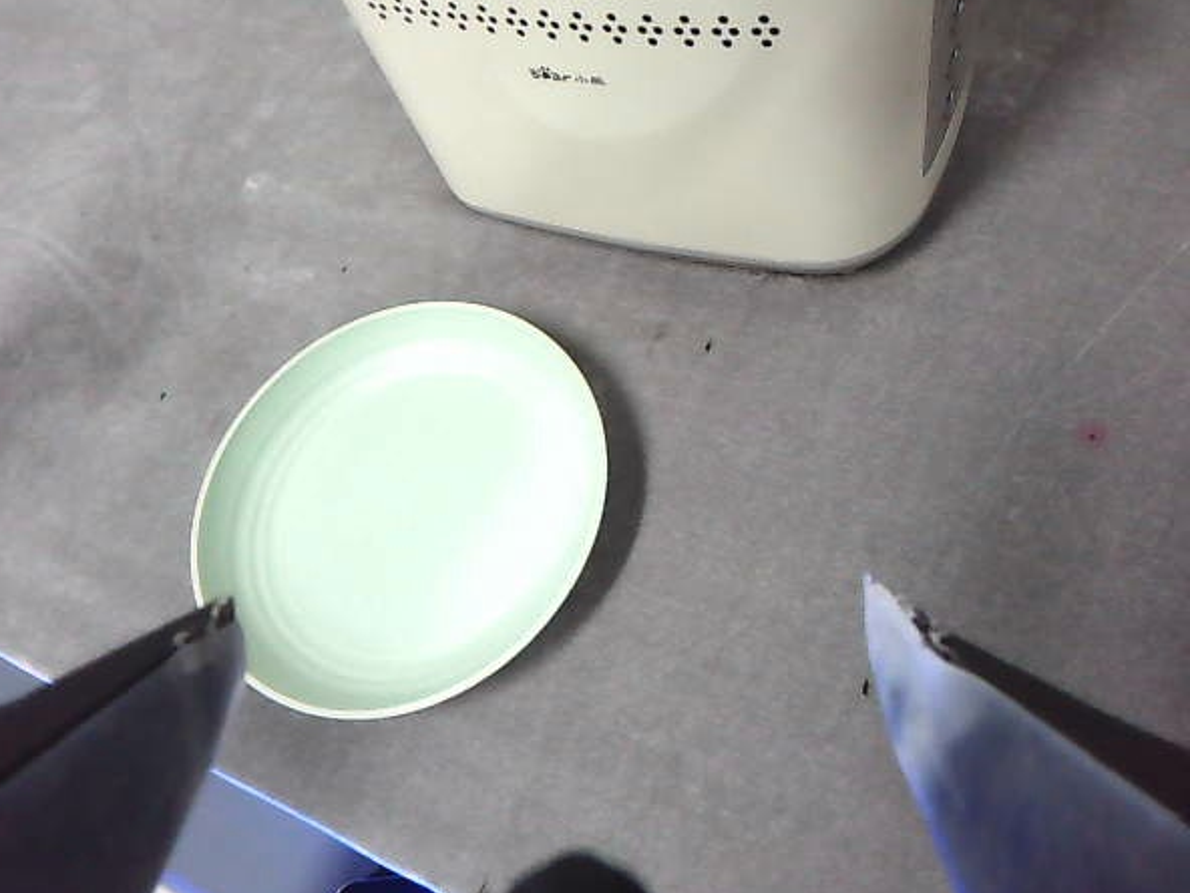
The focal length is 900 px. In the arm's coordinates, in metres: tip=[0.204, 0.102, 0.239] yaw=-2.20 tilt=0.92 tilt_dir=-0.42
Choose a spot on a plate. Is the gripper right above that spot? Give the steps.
Plate: at (401, 499)
Going straight down, the gripper lands at: (717, 833)
Gap right in the image: about -0.133 m
Gap up in the image: about 0.142 m
Image right, in the arm's axes = (cos(yaw), sin(yaw)) = (cos(-2.20), sin(-2.20)) = (-0.589, -0.808)
Image up, in the arm's axes = (-sin(yaw), cos(yaw)) = (0.808, -0.589)
Move = gap right * image right + gap up * image up = -0.133 * (-0.589, -0.808) + 0.142 * (0.808, -0.589) = (0.193, 0.024) m
New position = tip + move = (0.204, 0.102) + (0.193, 0.024) = (0.397, 0.126) m
Distance to move = sqrt(0.193^2 + 0.024^2) = 0.194 m
Lined up (within 0.02 m)? 0.194 >= 0.02, so no
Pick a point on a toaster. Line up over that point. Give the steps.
Toaster: at (762, 117)
Going straight down, the gripper lands at: (717, 833)
Gap right in the image: about 0.044 m
Gap up in the image: about 0.222 m
Image right, in the arm's axes = (cos(yaw), sin(yaw)) = (cos(-2.20), sin(-2.20)) = (-0.589, -0.808)
Image up, in the arm's axes = (-sin(yaw), cos(yaw)) = (0.808, -0.589)
Move = gap right * image right + gap up * image up = 0.044 * (-0.589, -0.808) + 0.222 * (0.808, -0.589) = (0.153, -0.166) m
New position = tip + move = (0.204, 0.102) + (0.153, -0.166) = (0.357, -0.064) m
Distance to move = sqrt(0.153^2 + (-0.166)^2) = 0.226 m
Lined up before the move (within 0.02 m)? 0.226 >= 0.02, so no
